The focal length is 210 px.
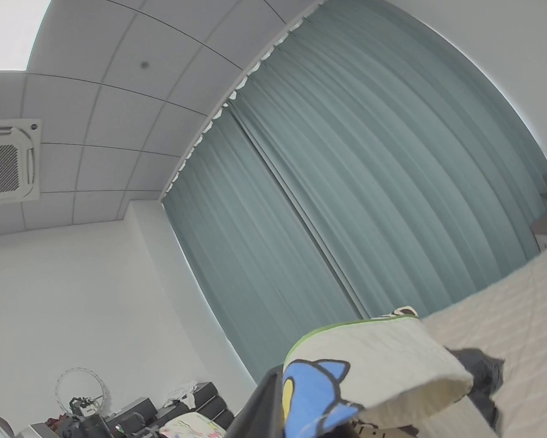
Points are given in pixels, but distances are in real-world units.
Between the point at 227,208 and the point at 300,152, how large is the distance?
0.912 meters

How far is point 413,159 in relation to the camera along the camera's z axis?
1.241 meters

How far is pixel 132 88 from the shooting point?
4.844ft

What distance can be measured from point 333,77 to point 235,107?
100.4 cm

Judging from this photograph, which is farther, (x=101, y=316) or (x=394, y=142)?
(x=101, y=316)

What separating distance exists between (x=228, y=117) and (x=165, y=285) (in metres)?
1.912

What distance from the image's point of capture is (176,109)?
6.297 feet

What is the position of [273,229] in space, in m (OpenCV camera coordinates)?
(-0.002, 0.093, 1.851)

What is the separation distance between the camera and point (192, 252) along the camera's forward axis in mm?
2494

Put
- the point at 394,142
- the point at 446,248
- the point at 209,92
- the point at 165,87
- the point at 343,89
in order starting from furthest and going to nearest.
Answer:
the point at 209,92 > the point at 165,87 > the point at 343,89 > the point at 394,142 > the point at 446,248

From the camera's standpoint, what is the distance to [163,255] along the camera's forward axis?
2.385 metres

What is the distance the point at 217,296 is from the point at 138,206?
157.4 centimetres

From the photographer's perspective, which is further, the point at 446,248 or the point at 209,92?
the point at 209,92

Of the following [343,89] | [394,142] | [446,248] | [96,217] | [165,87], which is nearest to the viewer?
[446,248]

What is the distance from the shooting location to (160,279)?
2.180m

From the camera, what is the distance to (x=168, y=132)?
6.892 feet

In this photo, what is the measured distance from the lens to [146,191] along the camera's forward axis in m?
2.592

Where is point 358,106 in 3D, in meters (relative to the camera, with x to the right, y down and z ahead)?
(0.602, -0.843, 1.436)

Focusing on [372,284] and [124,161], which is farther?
[124,161]

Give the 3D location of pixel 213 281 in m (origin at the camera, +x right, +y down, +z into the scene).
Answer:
(-0.694, 0.697, 2.309)

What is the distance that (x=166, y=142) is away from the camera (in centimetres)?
218.6

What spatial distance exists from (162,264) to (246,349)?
1.391 metres

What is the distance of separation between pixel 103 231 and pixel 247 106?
2.330 m
